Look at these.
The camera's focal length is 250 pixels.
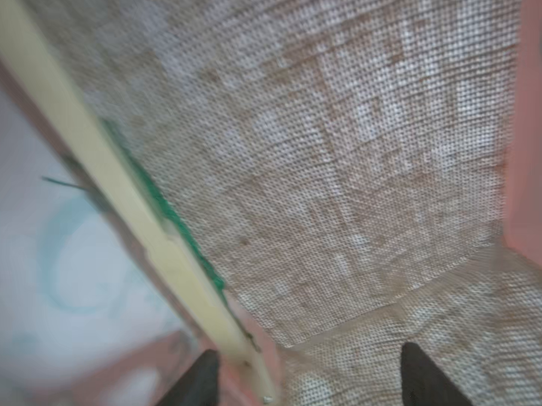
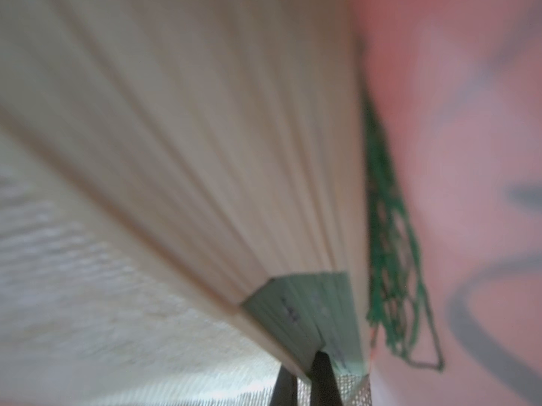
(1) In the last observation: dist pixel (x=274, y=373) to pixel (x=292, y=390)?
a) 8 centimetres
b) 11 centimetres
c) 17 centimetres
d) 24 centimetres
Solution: b
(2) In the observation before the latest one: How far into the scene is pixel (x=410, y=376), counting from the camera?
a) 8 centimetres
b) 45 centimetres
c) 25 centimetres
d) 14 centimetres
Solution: a
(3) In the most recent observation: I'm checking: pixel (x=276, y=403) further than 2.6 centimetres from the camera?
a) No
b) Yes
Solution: b
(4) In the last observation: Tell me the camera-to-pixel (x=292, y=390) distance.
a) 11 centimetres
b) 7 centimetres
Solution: b
